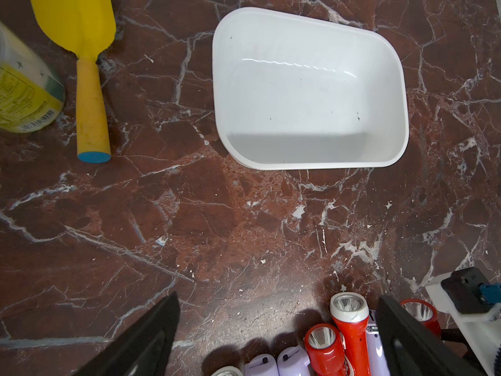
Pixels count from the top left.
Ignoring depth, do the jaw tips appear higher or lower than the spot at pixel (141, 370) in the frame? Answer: higher
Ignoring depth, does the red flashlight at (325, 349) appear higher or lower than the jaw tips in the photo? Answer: lower
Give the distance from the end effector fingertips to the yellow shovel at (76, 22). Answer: 12.8 inches
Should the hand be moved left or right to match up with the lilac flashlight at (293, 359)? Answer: right
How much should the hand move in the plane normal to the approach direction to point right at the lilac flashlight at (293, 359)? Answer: right: 0.8 inches, down: 7.8 inches
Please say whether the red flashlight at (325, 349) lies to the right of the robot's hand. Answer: yep
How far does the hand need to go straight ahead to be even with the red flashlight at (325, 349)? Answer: 3.1 inches
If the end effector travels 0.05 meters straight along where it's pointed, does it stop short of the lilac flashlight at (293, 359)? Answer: yep
